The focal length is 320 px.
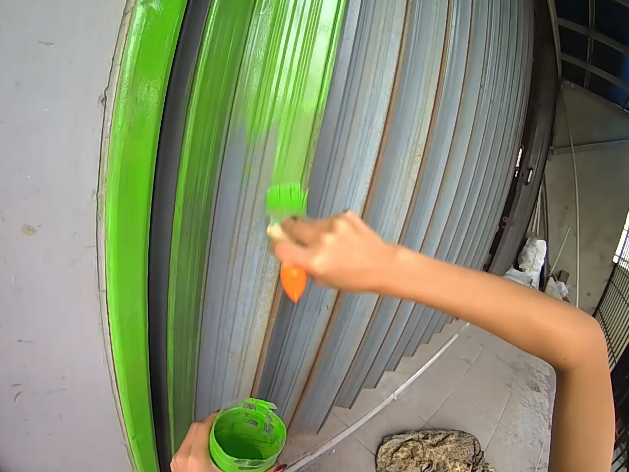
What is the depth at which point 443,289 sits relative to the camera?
26.7 cm

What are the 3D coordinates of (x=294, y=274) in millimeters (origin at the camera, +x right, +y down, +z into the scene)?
(-17, 34, 276)

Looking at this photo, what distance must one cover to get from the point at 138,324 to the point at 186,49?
265 millimetres

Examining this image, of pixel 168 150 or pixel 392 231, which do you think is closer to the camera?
pixel 168 150

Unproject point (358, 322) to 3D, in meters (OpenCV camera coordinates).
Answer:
(0.106, 0.203, 0.725)

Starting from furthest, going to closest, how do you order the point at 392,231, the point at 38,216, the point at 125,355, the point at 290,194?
the point at 392,231
the point at 290,194
the point at 125,355
the point at 38,216

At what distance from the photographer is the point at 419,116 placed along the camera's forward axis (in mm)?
578

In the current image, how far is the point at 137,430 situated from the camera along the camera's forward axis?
296mm

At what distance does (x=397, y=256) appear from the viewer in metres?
0.289

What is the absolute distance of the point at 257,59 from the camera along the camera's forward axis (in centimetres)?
34.4

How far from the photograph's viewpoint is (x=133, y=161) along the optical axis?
204 mm

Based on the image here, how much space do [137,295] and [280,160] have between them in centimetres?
23.3

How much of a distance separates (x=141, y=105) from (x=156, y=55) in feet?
0.132

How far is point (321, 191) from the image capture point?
511 mm

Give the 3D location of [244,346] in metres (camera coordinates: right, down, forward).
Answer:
(-0.108, 0.177, 0.478)

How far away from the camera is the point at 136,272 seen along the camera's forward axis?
0.787ft

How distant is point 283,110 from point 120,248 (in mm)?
252

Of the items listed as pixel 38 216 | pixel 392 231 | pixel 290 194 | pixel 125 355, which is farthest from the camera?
pixel 392 231

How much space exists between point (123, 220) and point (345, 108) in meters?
0.371

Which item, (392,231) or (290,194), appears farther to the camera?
(392,231)

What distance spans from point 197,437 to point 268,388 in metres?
0.400

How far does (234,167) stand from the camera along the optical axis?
1.270 ft

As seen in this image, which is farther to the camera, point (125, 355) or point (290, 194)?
point (290, 194)
